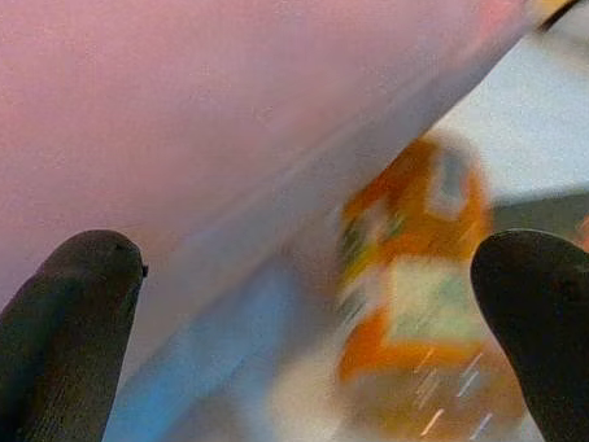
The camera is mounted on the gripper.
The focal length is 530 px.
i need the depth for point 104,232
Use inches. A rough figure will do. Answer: 4 inches
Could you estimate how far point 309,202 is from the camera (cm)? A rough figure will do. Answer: 14 centimeters
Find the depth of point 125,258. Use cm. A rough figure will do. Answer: 9 centimeters
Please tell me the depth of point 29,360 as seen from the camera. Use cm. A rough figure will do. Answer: 6 centimeters
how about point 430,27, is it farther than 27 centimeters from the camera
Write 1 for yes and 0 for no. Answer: 0
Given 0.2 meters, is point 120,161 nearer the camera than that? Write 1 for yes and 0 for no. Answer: 1
